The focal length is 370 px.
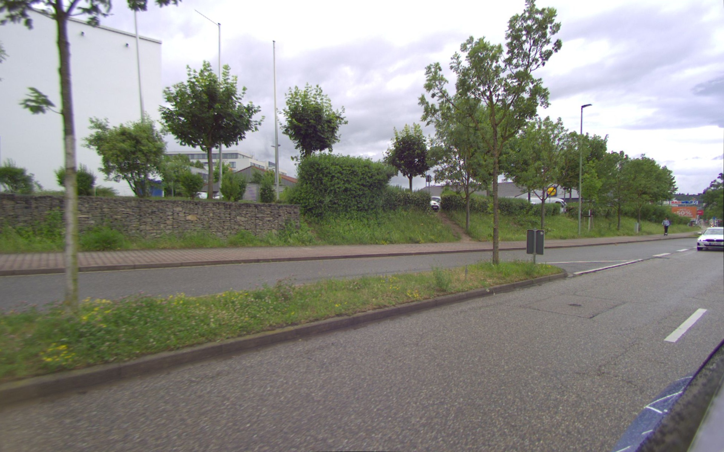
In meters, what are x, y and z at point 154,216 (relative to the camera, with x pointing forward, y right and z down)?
(12.37, -6.71, -0.16)

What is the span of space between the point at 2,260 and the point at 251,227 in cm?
739

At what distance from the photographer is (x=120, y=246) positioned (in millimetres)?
10955

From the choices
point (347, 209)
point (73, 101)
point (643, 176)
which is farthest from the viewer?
point (643, 176)

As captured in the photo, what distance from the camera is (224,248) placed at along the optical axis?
12.2m

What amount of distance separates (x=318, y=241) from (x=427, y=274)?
23.7ft

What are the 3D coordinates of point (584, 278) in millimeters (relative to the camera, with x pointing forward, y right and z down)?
(10269, 6232, 1511)

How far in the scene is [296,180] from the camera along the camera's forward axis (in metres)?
18.1

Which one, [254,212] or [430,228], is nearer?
[254,212]

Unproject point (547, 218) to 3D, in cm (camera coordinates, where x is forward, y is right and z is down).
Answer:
(3390, 1722, -28)

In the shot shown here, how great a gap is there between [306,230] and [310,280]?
823 cm

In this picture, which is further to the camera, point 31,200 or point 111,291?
point 31,200

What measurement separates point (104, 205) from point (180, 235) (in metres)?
2.30

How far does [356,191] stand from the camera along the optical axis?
18294 mm

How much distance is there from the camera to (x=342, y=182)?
17.5 m

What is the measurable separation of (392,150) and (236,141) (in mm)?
10782

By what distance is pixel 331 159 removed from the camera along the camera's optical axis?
17305 mm

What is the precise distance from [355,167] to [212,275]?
1096 cm

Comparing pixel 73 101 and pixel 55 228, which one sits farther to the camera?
pixel 55 228

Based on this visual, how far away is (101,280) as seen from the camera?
22.7ft

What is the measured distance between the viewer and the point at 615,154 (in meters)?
39.6

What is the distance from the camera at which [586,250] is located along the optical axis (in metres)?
19.2

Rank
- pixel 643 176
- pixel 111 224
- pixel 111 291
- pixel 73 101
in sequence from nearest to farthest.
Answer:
pixel 73 101 < pixel 111 291 < pixel 111 224 < pixel 643 176
